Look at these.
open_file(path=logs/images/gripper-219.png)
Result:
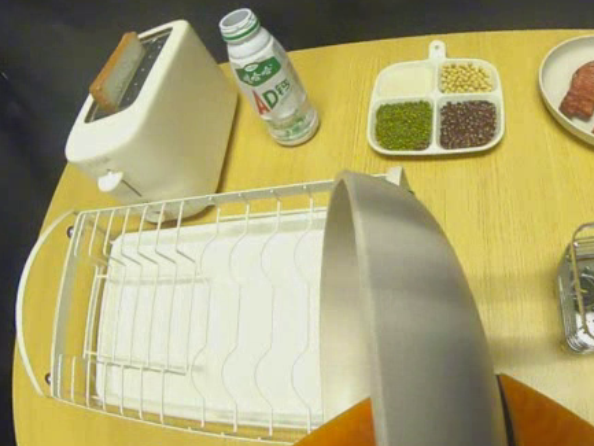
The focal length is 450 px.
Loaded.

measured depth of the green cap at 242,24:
40.2 centimetres
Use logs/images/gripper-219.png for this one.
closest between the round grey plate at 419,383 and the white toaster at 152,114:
The round grey plate
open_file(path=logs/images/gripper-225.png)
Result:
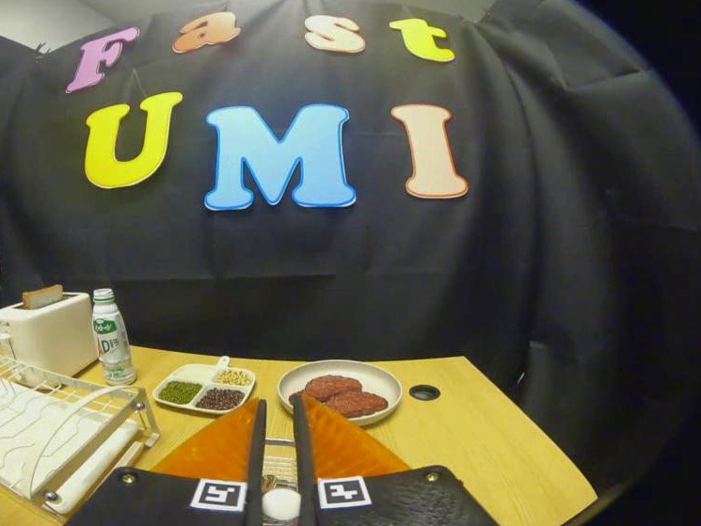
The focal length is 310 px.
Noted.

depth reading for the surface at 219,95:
64.9 centimetres
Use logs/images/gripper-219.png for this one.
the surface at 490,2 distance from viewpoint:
57.0 centimetres
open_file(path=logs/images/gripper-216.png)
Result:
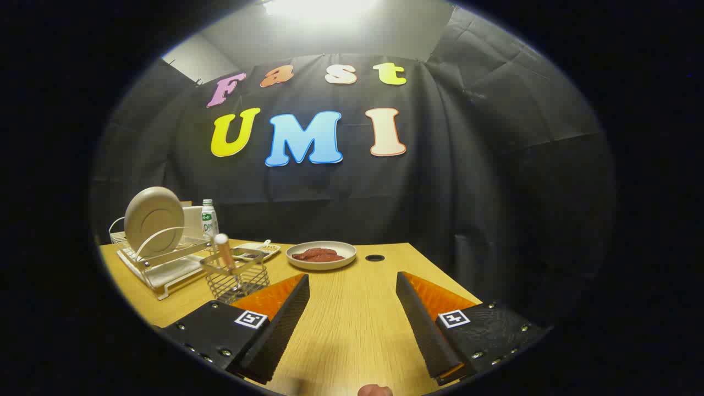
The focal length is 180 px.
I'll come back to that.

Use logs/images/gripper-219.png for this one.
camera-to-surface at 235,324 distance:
45.5 centimetres
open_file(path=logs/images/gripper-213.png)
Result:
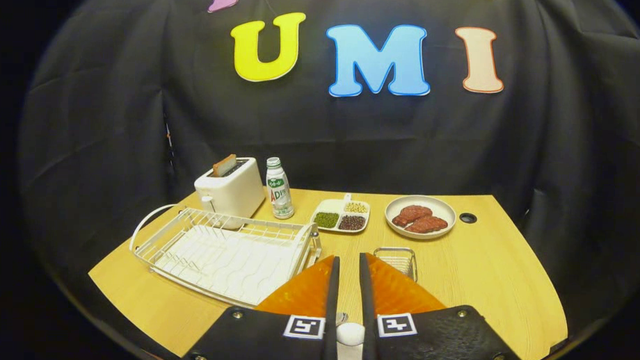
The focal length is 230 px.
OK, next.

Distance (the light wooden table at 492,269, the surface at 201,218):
78.9 centimetres
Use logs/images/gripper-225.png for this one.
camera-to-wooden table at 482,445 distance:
33.0 centimetres
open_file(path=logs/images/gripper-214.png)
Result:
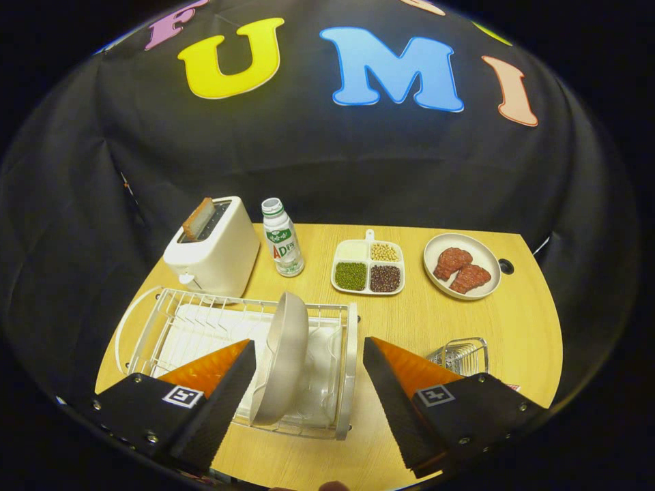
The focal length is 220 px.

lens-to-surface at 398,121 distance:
46.5 centimetres
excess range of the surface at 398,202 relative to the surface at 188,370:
55.9 centimetres
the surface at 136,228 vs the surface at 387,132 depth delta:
20.1 centimetres
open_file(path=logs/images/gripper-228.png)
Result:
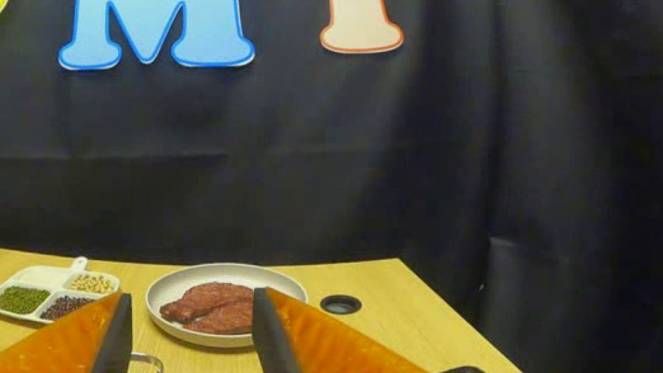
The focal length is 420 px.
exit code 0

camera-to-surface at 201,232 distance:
73.3 centimetres
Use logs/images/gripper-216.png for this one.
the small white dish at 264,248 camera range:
53.4 centimetres
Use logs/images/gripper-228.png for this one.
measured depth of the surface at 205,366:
38.8 centimetres
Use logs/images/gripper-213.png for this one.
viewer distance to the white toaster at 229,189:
57.3 centimetres
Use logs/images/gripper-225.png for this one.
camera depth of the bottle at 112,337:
38.5 centimetres
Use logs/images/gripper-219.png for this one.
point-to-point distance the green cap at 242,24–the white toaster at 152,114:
13.4 centimetres
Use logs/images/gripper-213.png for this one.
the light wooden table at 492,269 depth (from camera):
36.3 centimetres
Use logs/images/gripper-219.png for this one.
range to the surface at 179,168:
48.2 centimetres
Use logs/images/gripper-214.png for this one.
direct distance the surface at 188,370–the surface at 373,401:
31.8 centimetres
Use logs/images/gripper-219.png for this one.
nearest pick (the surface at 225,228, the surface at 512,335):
The surface at 512,335
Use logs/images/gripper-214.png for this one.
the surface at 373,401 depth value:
26.9 centimetres
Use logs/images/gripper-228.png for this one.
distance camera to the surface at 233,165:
72.9 centimetres
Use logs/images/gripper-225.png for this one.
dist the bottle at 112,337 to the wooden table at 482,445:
61.1 centimetres
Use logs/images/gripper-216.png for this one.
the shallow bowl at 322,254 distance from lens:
49.6 centimetres
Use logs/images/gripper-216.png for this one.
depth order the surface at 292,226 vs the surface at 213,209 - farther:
The surface at 292,226
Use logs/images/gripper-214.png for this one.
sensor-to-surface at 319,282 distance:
48.1 centimetres
